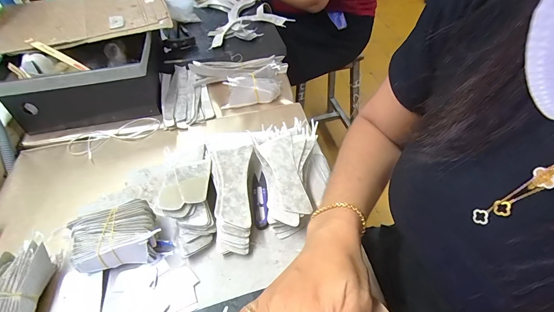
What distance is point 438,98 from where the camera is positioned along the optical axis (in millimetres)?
222

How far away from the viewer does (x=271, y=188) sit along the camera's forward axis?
44.9cm

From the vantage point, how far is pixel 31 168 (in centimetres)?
52.5

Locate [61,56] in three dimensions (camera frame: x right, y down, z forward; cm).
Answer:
(-39.7, -18.3, 56.9)

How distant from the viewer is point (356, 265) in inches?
9.09

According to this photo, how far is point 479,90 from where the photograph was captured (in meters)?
0.189

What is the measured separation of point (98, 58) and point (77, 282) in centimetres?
46.9

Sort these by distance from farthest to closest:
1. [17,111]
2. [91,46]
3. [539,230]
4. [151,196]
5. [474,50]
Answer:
1. [91,46]
2. [17,111]
3. [151,196]
4. [474,50]
5. [539,230]

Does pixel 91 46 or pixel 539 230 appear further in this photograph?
pixel 91 46

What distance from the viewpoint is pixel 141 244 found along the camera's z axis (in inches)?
14.81

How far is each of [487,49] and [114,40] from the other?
0.652m

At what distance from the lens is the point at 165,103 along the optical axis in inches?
23.88

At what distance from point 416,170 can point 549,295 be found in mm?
105

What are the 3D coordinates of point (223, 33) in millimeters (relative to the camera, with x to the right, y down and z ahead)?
(-135, -308, 764)

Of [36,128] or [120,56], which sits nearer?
[36,128]

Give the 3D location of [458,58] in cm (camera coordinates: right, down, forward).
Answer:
(12.9, -6.9, 21.1)

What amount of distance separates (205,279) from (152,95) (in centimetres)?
37.9

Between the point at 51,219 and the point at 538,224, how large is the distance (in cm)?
57.2

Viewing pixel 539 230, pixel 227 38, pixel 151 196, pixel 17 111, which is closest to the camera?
pixel 539 230

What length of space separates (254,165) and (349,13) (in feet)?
2.325

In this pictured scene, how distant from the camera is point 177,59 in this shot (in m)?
0.710

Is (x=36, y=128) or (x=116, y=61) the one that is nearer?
(x=36, y=128)

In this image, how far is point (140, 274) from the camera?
0.396m
